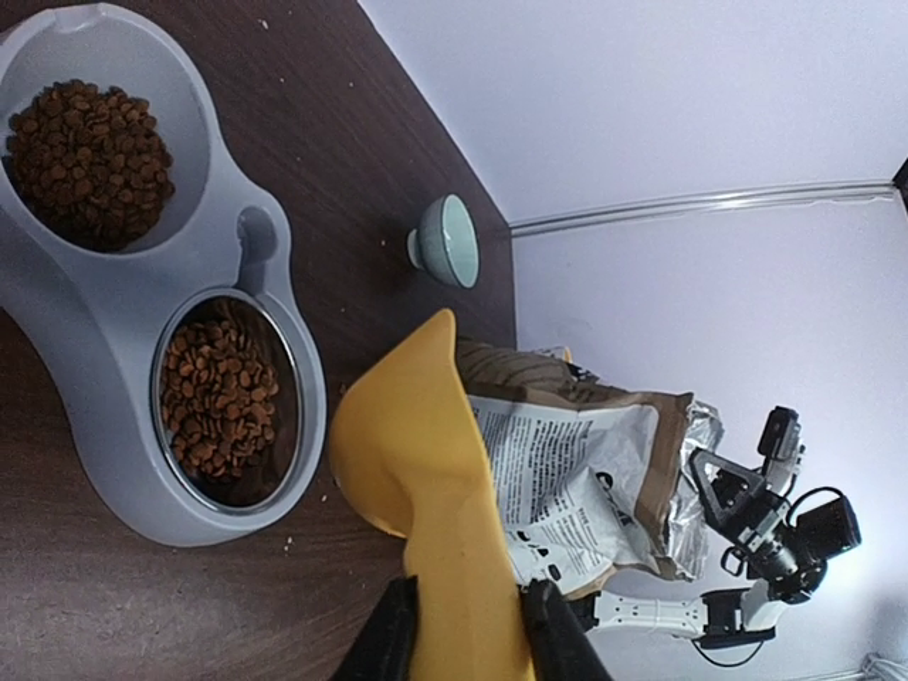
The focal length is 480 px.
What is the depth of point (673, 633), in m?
0.612
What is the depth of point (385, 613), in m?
0.076
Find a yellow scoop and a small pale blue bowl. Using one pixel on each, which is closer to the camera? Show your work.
Yellow scoop: at (405, 440), depth ≈ 12.9 cm
Small pale blue bowl: at (443, 247), depth ≈ 49.3 cm
Compare the depths: 12.9 < 49.3
Closer: yellow scoop
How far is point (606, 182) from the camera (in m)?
0.903
